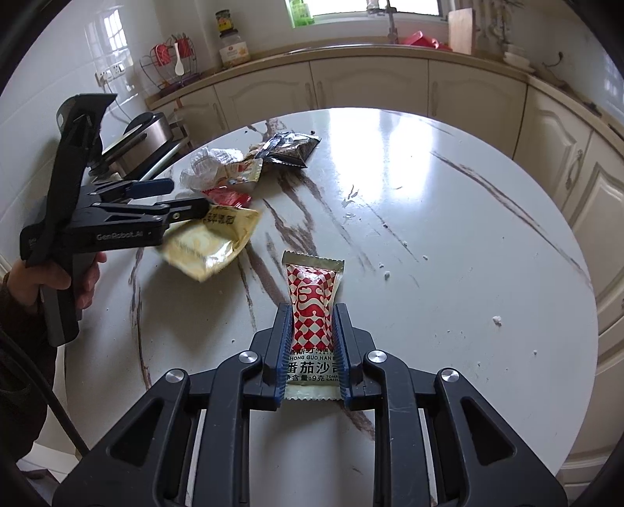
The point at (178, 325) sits fifteen centimetres from the camera.
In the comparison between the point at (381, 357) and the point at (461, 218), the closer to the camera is the point at (381, 357).
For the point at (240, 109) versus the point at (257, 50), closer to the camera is the point at (240, 109).
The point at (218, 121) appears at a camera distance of ninety-six centimetres.
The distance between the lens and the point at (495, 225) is fifteen centimetres.
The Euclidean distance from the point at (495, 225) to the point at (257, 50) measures one hundred fifty-nine centimetres.
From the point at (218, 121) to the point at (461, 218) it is one hundred thirteen centimetres.
